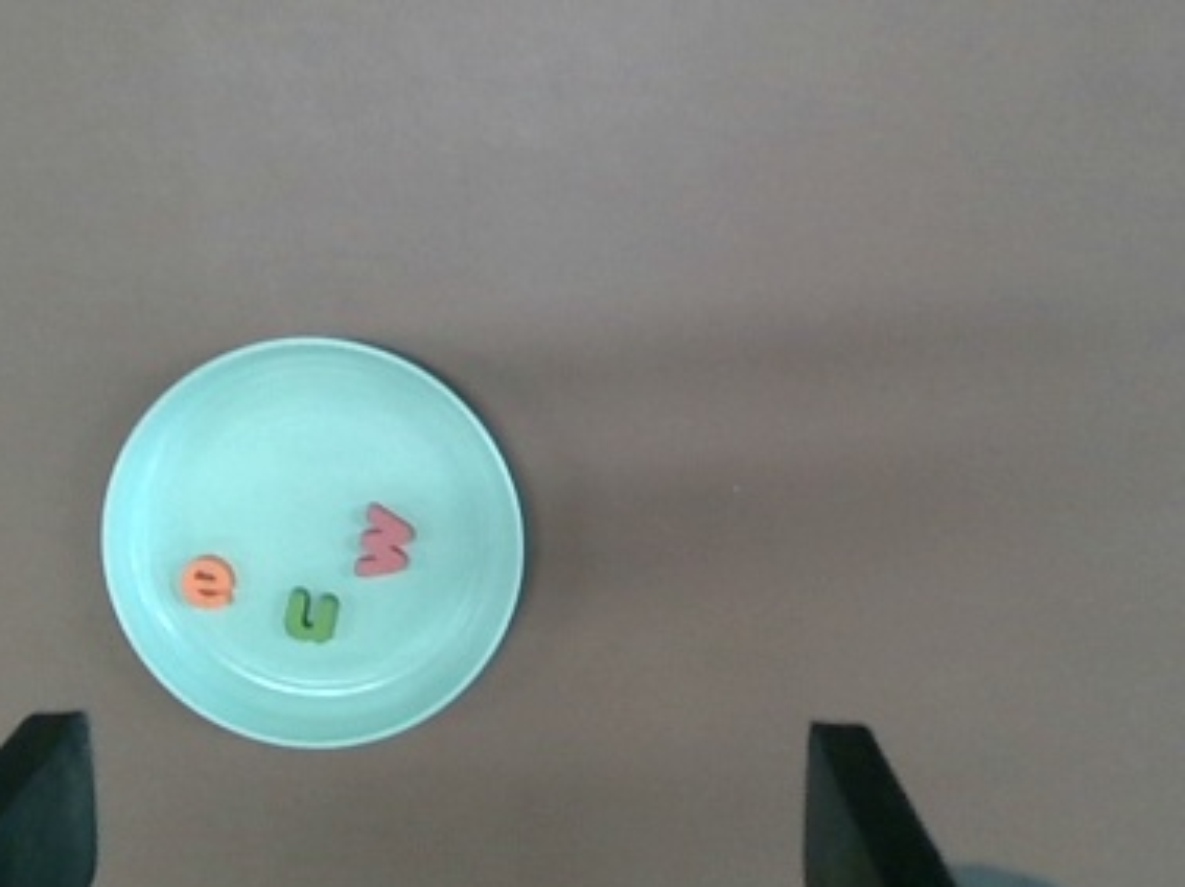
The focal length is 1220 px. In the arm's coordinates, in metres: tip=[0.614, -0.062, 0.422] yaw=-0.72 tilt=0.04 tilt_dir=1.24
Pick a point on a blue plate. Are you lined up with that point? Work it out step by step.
Blue plate: at (315, 534)
Where the gripper would land: (525, 363)
Gap right in the image ≈ -0.103 m
Gap up in the image ≈ -0.083 m
Image right, in the arm's axes = (cos(yaw), sin(yaw)) = (cos(-0.72), sin(-0.72)) = (0.752, -0.659)
Image up, in the arm's axes = (-sin(yaw), cos(yaw)) = (0.659, 0.752)
Move = gap right × image right + gap up × image up = -0.103 × (0.752, -0.659) + (-0.083) × (0.659, 0.752) = (-0.132, 0.005) m
Goal = tip + move = (0.614, -0.062) + (-0.132, 0.005) = (0.482, -0.057) m
Length of the move = √((-0.132)² + 0.005²) = 0.132 m
Lined up (within 0.02 m)? 0.132 ≥ 0.02, so no
